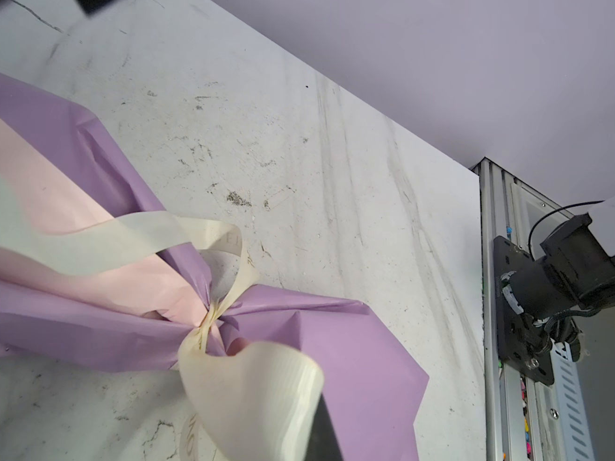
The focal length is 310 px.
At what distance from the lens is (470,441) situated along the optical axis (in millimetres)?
299

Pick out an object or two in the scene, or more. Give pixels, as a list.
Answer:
- cream lettered ribbon [225,245]

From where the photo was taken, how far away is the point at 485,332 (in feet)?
1.280

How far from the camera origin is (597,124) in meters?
0.542

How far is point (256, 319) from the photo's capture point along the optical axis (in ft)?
0.715

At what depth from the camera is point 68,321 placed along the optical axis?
0.166m

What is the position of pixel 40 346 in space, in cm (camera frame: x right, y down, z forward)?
(-14.8, 6.1, 17.6)

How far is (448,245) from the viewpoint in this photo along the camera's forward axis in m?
0.445

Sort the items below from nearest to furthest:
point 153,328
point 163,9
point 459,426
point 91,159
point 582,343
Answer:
point 153,328, point 91,159, point 459,426, point 582,343, point 163,9

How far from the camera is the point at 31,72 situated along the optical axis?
1.103ft

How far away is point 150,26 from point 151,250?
419 millimetres

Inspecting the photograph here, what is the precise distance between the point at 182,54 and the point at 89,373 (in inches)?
15.84

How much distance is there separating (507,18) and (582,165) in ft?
0.983

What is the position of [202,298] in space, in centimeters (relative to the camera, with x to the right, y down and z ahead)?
(-7.0, 4.2, 21.0)

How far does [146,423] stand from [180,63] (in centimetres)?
41.3

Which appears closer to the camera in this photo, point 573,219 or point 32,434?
point 32,434

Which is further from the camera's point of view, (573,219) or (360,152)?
(360,152)

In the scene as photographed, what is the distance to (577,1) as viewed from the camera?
0.453 meters
